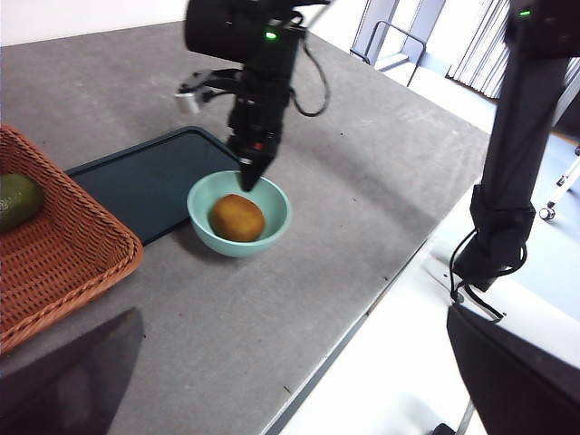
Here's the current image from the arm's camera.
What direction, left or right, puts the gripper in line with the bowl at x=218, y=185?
left
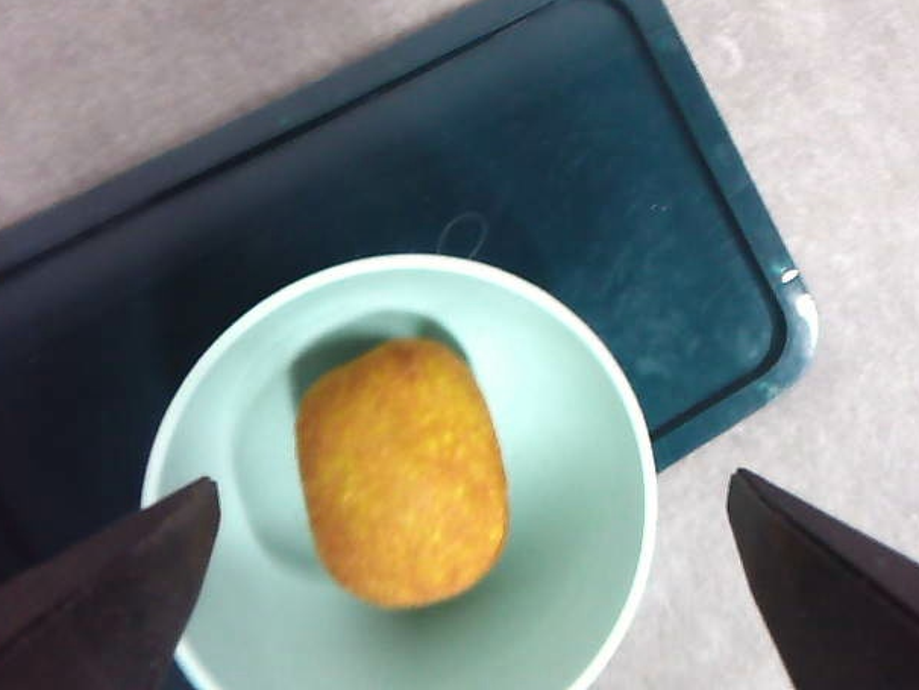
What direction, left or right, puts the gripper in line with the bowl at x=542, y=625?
right
